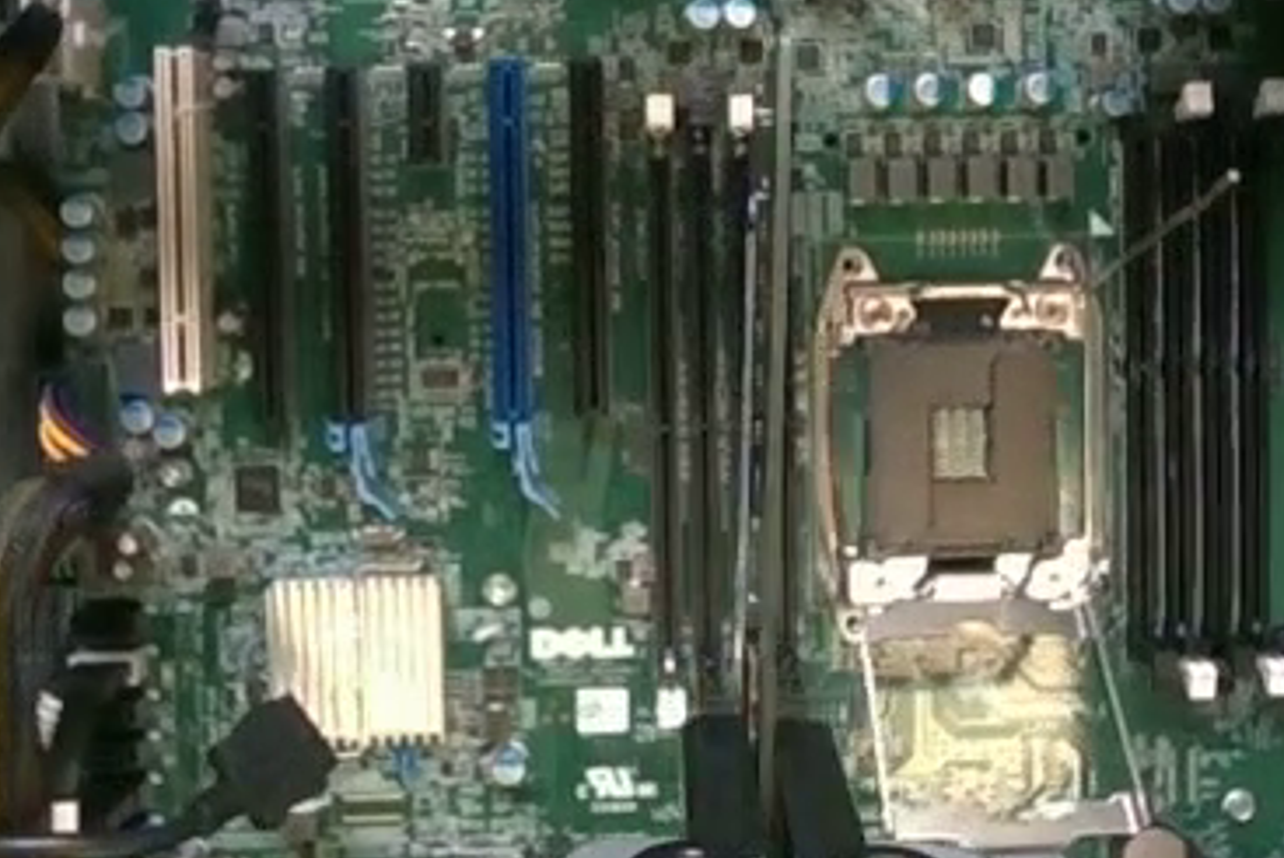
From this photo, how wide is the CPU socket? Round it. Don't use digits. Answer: Three inches
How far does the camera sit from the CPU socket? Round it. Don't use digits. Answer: Fourteen inches
